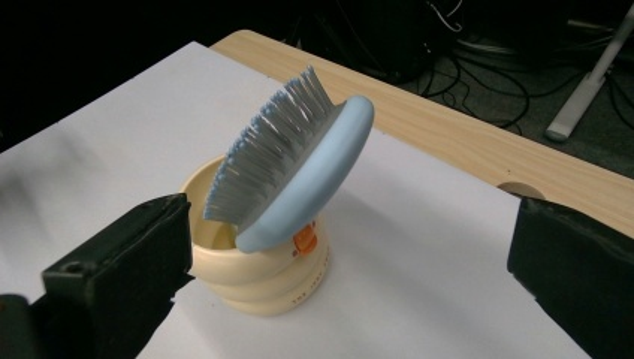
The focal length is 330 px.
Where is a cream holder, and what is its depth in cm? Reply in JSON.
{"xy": [262, 280], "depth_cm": 20.6}
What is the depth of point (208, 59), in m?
0.527
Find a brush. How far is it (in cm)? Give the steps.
Location: (292, 156)
Endpoints: (245, 129), (330, 195)
Size in pixels = √((330 - 245)² + (195 - 129)²) = 108 px
Real size ≈ 4.1 cm
Distance = focal length × real size / size in pixels = 330 × 4.1 / 108 = 12.5 cm
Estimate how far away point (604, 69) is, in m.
1.224
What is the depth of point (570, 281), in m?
0.070
